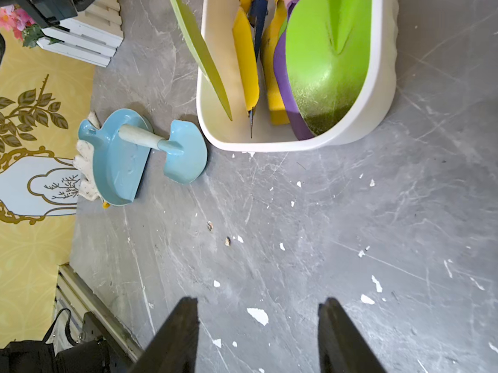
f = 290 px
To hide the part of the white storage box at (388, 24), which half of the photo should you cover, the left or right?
Right
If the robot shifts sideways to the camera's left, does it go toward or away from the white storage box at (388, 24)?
Away from
